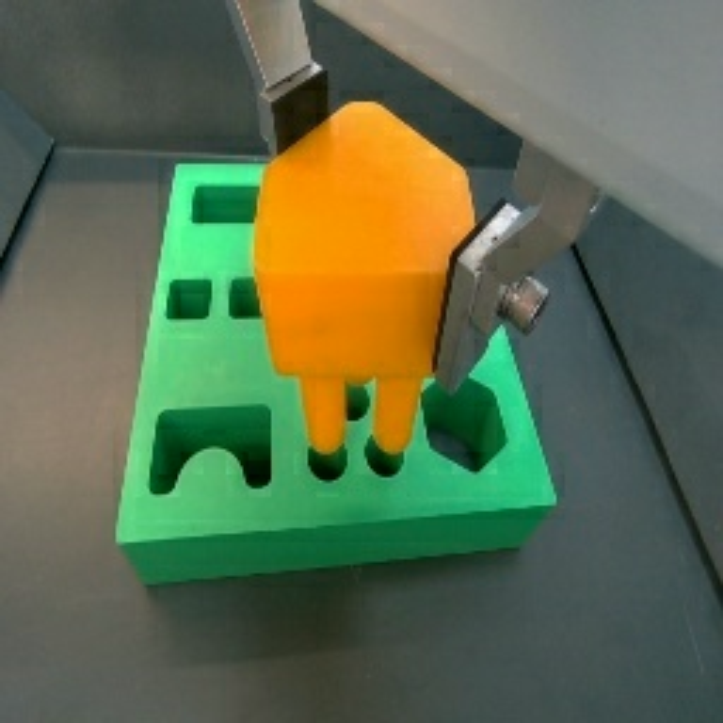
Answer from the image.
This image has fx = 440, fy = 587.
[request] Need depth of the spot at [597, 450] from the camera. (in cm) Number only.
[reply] 31.9
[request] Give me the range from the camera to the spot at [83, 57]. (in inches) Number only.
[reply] 14.9
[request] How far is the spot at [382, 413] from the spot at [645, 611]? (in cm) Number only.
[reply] 21.5
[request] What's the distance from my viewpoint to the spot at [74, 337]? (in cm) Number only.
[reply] 31.7
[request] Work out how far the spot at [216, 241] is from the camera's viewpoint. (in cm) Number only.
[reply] 30.8
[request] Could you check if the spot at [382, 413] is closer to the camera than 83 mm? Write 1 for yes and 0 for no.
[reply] 0
